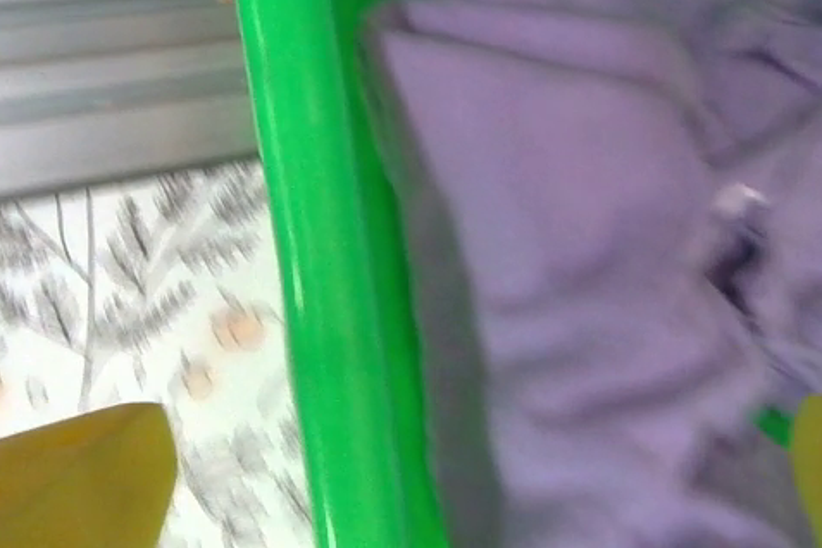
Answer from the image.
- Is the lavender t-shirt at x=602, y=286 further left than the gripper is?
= no
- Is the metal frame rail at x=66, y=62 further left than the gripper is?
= yes
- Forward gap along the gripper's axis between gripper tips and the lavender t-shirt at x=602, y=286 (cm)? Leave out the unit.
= 8.1
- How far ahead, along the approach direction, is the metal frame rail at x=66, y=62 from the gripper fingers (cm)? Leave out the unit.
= 12.4
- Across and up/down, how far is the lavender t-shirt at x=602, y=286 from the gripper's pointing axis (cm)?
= right: 3.3 / down: 3.2
